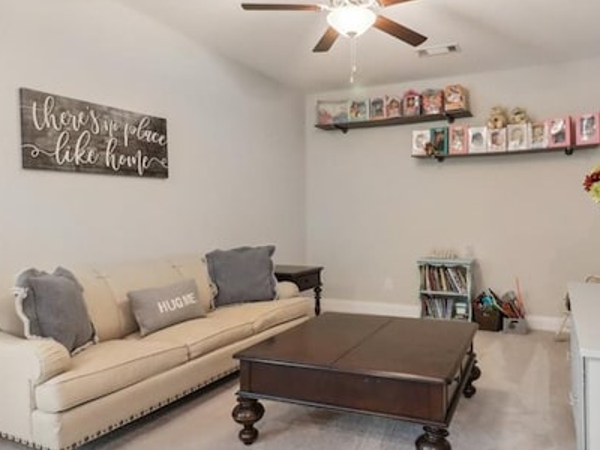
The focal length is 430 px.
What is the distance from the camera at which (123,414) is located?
223 cm

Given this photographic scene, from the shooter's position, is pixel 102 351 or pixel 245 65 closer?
pixel 102 351

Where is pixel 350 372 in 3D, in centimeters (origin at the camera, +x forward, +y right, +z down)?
(192, 23, 66)

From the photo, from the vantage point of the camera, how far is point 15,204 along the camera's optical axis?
280 centimetres

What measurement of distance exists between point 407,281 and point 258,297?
1.95 m

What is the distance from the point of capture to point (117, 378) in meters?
2.21

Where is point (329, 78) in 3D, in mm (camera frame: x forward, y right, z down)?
(4739, 346, -1582)

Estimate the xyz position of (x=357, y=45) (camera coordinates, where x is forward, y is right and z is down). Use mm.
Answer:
(3814, 529, -1574)

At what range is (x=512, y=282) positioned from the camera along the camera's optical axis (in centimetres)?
417

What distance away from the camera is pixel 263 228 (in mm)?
4728

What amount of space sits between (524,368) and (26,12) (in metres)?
3.97

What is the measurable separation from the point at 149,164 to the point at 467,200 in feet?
9.97

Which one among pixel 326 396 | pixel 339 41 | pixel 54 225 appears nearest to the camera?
pixel 326 396

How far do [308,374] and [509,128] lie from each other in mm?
3230

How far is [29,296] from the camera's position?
2.31m

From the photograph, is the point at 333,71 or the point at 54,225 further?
the point at 333,71

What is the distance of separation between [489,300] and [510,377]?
4.32ft

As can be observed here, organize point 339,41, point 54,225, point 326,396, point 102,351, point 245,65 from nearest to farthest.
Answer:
point 326,396 → point 102,351 → point 54,225 → point 339,41 → point 245,65

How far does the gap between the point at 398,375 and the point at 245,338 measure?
1440mm

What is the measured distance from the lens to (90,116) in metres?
3.15

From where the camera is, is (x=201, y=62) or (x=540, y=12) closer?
(x=540, y=12)

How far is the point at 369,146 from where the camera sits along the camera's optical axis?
4979mm

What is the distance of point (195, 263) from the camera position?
3590mm
